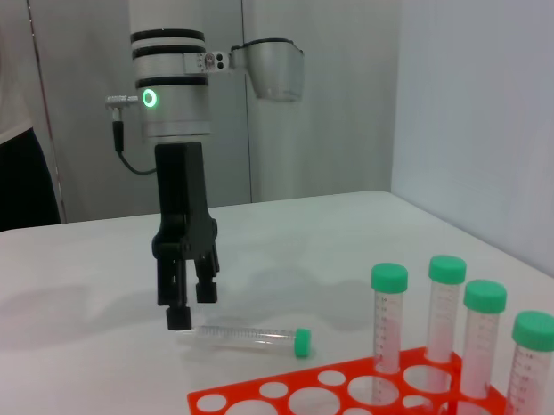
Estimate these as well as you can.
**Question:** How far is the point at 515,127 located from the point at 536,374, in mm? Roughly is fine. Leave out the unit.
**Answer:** 458

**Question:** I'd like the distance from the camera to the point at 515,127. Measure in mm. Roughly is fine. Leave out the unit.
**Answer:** 663

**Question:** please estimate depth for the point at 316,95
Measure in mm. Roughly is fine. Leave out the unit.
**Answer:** 1326

